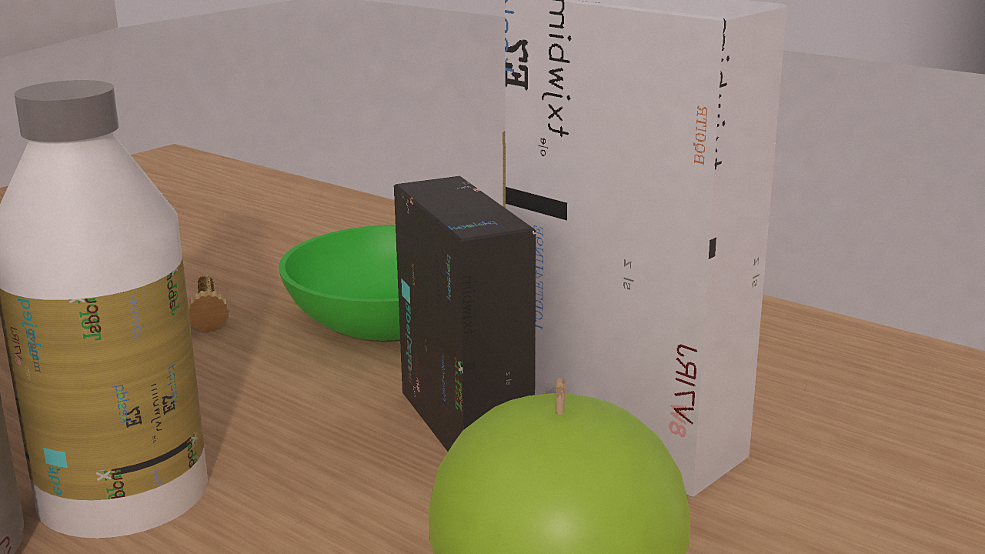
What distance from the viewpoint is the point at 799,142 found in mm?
3434

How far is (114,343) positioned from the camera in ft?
1.22

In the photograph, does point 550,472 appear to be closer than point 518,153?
Yes

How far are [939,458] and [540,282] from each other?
16.5 centimetres

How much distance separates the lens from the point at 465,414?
16.53 inches

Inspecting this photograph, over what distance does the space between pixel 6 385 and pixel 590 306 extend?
26.1cm

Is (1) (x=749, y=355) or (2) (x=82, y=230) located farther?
(1) (x=749, y=355)

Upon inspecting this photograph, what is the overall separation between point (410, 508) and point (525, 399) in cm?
9.3

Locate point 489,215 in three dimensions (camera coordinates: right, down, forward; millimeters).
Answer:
(-1, -22, 419)

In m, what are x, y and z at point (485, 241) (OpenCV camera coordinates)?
(-0.002, -0.012, 0.399)

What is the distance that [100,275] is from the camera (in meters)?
0.36

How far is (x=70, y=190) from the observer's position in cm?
35.9

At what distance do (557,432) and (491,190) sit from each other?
271.4 centimetres

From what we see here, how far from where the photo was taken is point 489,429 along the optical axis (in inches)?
12.88

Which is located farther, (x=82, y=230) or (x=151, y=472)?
(x=151, y=472)

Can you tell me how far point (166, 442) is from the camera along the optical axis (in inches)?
15.49

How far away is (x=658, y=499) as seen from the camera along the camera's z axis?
0.31 meters

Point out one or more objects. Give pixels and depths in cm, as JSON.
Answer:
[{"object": "bottle", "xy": [97, 323], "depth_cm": 36.6}]
